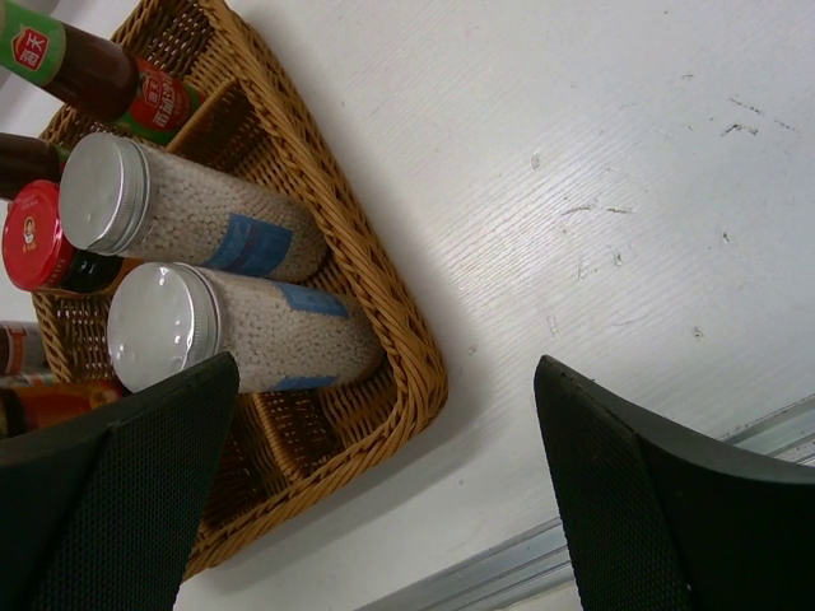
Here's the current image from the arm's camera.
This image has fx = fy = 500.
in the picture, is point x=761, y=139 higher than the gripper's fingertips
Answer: yes
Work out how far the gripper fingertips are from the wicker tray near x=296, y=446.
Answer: 17.9 cm
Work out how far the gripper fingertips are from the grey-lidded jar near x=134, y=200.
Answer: 15.8 cm
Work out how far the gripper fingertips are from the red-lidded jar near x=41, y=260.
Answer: 24.4 cm
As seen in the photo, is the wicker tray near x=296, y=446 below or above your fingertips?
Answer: below
